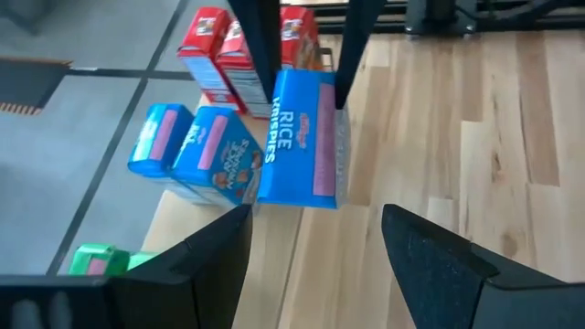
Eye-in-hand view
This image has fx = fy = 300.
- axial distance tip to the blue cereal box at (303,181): 3.6 centimetres
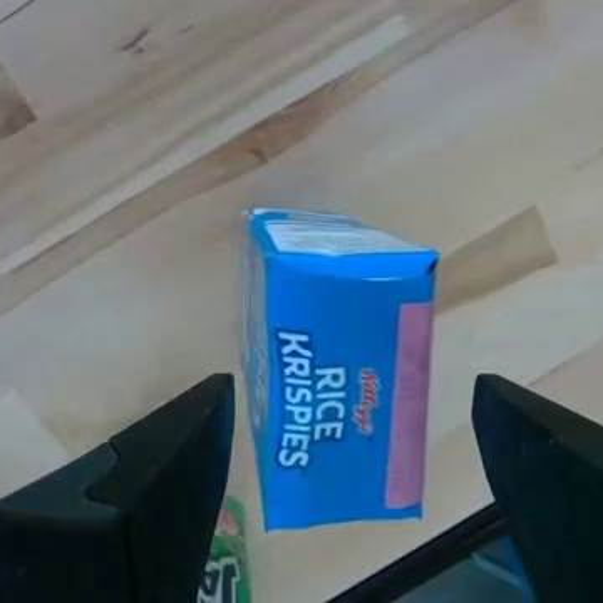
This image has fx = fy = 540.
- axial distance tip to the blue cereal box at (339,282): 2.0 centimetres
